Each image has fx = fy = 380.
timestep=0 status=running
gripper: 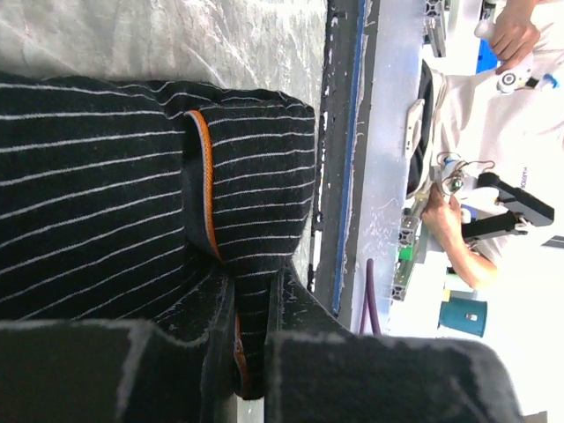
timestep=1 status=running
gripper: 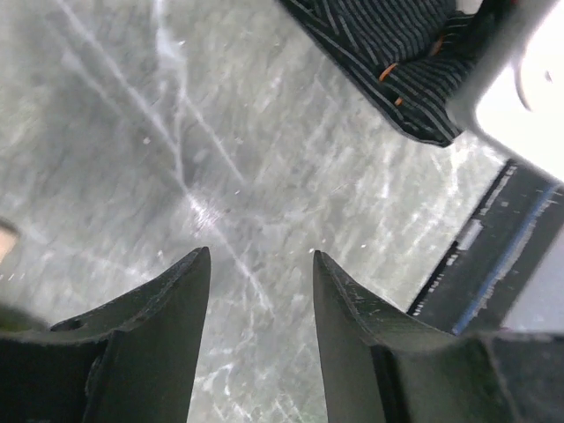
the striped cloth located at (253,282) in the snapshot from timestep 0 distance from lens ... 106 millimeters
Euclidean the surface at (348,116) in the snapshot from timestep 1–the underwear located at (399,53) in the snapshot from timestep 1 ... 47 millimeters
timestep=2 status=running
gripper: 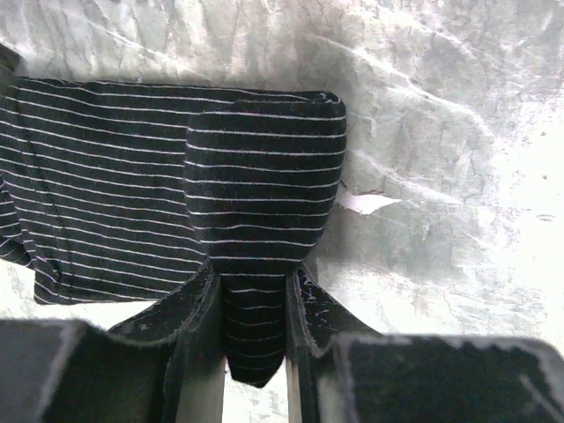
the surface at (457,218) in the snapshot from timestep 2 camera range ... 134 millimeters
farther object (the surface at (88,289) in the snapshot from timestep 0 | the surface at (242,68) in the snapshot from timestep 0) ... the surface at (242,68) in the snapshot from timestep 0
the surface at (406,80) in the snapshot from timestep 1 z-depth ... 225 millimeters
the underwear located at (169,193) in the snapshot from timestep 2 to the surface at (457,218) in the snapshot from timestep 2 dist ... 107 millimeters
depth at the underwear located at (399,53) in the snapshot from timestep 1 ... 228 millimeters
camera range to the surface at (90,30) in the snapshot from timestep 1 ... 172 millimeters
